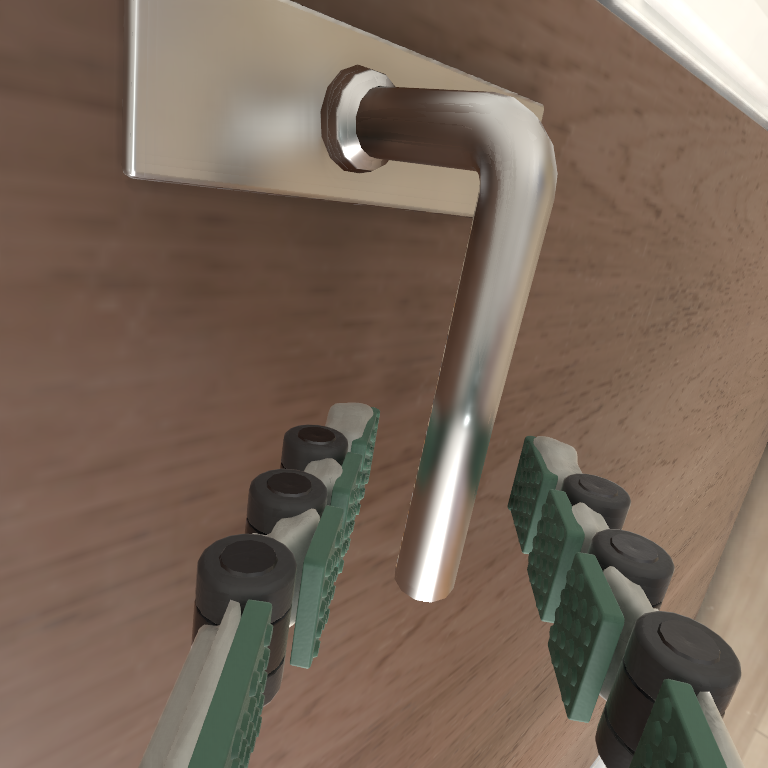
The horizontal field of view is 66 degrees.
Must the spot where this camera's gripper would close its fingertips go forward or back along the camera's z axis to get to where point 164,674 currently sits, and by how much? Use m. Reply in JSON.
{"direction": "forward", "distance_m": 0.033}

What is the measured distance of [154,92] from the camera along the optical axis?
11.7cm

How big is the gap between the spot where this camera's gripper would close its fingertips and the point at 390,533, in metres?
0.104

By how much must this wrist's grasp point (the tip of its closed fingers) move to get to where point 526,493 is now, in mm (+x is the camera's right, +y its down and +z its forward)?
(20, 1, 1)

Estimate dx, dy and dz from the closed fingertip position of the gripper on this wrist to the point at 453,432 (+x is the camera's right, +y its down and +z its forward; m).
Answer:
(0.000, -0.015, -0.013)

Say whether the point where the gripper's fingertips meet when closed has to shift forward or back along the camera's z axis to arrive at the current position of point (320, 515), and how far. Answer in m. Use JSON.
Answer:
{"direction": "back", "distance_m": 0.035}

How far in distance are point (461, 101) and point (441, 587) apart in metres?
0.118

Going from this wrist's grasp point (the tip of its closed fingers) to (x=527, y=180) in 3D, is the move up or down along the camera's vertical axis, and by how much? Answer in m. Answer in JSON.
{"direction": "up", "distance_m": 0.067}

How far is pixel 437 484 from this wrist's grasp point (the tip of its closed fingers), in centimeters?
0.6

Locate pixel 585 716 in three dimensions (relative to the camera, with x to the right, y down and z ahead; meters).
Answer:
(0.034, 0.055, 0.099)

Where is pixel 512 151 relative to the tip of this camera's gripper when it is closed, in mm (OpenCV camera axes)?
(10, -72, -29)

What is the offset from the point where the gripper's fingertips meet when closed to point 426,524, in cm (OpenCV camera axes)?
(-0.5, 0.9, 0.1)

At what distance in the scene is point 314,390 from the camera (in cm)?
18.5

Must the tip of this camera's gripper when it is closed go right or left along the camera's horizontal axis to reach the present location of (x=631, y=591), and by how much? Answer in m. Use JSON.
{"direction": "right", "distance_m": 0.027}

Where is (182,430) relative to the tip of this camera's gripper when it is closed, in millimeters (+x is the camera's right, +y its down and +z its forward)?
(-68, -14, 8)

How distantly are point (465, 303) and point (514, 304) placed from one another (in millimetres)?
10

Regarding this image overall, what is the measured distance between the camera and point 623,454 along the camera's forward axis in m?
0.437

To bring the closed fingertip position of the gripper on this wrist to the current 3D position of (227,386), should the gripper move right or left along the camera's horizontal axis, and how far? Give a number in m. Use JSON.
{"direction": "left", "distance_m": 0.057}

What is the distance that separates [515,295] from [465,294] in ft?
0.034

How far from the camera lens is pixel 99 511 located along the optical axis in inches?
5.73
